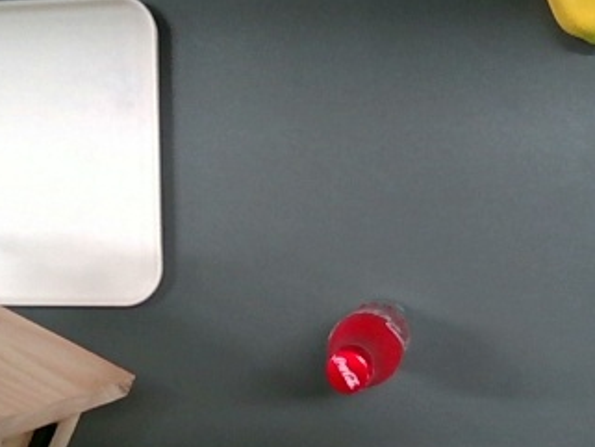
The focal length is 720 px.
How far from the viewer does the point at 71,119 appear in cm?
66.3

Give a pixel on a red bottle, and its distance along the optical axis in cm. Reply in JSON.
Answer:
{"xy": [364, 351], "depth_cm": 42.9}

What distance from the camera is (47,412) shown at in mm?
375

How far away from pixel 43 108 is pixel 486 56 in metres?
0.392

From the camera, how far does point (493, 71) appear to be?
0.587m

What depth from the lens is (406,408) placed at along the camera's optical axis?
23.62 inches

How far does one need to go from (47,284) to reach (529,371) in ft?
1.422

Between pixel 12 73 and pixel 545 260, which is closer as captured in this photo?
pixel 545 260

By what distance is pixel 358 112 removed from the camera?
0.610m

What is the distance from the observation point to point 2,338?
42.4cm

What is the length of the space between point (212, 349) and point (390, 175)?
21.9cm

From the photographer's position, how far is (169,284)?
2.115ft

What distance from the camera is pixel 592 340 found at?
1.863 feet

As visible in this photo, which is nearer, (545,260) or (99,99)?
(545,260)

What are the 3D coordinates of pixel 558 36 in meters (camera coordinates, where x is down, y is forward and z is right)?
(-0.154, 0.576, 0.214)

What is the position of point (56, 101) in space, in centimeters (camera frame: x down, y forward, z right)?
(-10.8, 66.6, -21.3)

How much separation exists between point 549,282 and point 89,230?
0.404 m

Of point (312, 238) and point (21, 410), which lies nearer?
point (21, 410)
